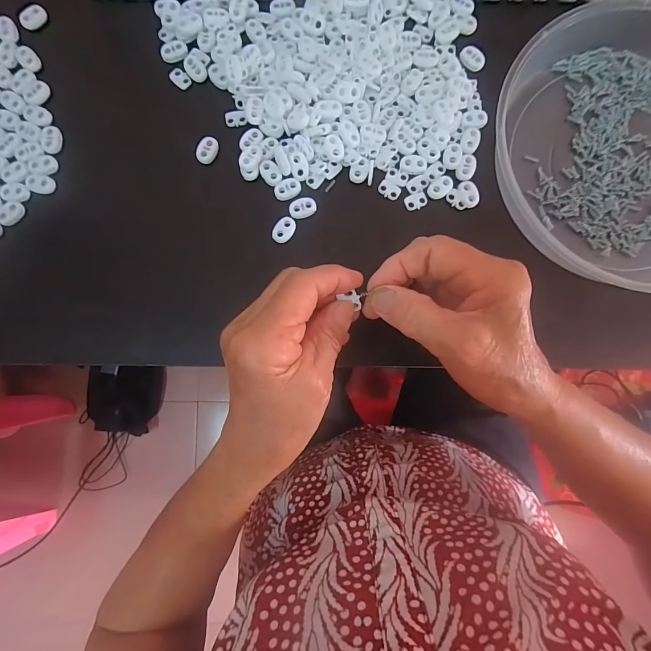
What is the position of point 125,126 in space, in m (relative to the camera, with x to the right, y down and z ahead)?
(-0.224, -0.221, 0.405)

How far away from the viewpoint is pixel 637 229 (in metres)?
0.302

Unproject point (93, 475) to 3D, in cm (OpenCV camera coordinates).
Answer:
(-64.6, 41.9, 95.3)

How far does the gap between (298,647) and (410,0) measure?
48.5 centimetres

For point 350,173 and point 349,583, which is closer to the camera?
point 349,583

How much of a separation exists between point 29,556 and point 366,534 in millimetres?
1877

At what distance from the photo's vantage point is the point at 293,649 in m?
0.177

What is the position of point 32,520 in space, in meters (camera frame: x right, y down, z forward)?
(-0.813, 0.543, 0.944)

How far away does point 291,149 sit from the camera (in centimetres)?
30.3

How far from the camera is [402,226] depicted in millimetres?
304

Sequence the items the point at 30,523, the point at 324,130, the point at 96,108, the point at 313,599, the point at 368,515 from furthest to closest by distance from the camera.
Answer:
the point at 30,523, the point at 96,108, the point at 324,130, the point at 368,515, the point at 313,599

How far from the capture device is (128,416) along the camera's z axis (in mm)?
965

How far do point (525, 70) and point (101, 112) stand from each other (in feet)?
1.356

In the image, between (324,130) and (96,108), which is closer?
(324,130)

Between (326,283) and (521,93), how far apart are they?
27.9cm

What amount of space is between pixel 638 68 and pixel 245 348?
421mm

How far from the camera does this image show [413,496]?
0.293 metres

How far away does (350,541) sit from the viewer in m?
0.238

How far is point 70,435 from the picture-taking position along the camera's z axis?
0.992 m

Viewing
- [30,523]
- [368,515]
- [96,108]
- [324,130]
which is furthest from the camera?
[30,523]

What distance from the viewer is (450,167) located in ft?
1.007

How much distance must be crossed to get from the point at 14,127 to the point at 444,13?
381 mm

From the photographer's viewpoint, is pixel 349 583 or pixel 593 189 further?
pixel 593 189
